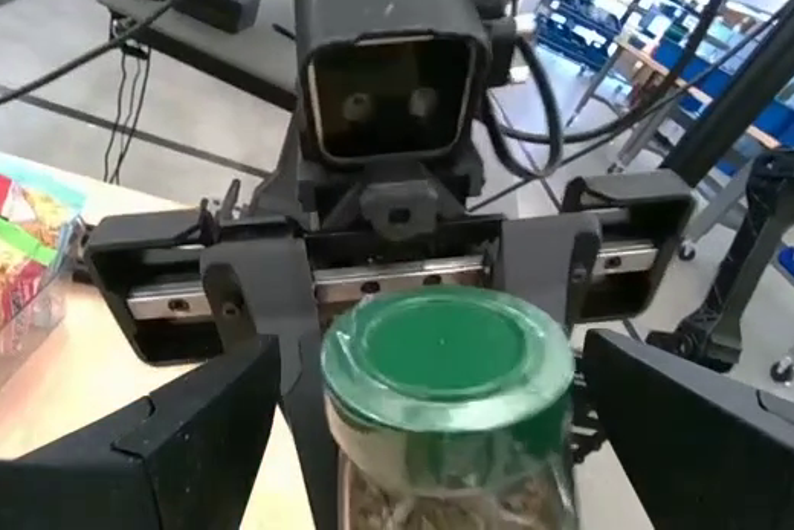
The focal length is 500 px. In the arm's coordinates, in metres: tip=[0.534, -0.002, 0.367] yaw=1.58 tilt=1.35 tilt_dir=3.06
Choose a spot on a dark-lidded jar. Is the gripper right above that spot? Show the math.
Dark-lidded jar: pixel (448, 355)
Where the gripper would land: (428, 346)
Error right in the image: about -0.006 m (measured in the arm's xy plane; from this camera angle, the point appears right of the landing spot)
Error up in the image: about -0.021 m
Image right, in the arm's axes = (cos(yaw), sin(yaw)) = (cos(1.58), sin(1.58)) = (-0.009, 1.000)
Image up, in the arm's axes = (-sin(yaw), cos(yaw)) = (-1.000, -0.009)
Move = error right * image right + error up * image up = -0.006 * (-0.009, 1.000) + (-0.021) * (-1.000, -0.009) = (0.021, -0.006) m
Goal = tip + move = (0.534, -0.002) + (0.021, -0.006) = (0.555, -0.008) m
Distance to move = sqrt(0.021^2 + (-0.006)^2) = 0.022 m
Lined up (within 0.02 m)? 0.022 >= 0.02, so no
